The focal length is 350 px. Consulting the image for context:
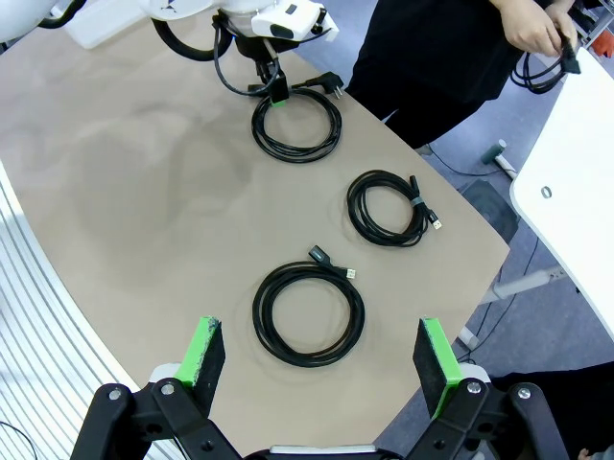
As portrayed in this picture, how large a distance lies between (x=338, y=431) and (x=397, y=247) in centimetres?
29.7

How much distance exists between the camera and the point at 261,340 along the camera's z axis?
45.9 cm

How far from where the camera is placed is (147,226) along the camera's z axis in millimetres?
488

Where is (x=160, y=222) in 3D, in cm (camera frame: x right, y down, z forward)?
(-22.4, -2.3, 49.3)

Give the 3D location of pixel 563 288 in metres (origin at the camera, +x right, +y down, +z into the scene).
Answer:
(1.462, 0.292, 1.580)

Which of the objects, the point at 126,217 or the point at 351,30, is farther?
the point at 351,30

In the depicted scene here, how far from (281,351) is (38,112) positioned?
2.167 ft

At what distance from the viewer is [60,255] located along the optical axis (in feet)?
1.476

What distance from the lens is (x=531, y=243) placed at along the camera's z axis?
1641 mm

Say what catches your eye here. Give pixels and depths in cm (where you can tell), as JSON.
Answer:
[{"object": "larger coil", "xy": [309, 314], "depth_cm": 48.6}, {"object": "power cable", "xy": [298, 125]}, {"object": "smaller coil", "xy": [384, 208], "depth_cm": 55.7}]

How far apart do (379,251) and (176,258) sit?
12.17 inches

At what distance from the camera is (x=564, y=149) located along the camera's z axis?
0.704 m

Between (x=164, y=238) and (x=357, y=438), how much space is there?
410 millimetres

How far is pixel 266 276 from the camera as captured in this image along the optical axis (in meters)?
0.494

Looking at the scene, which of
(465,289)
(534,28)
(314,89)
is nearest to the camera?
(534,28)

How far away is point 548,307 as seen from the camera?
1530 millimetres

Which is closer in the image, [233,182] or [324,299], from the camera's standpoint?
[324,299]

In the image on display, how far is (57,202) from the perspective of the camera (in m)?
0.473
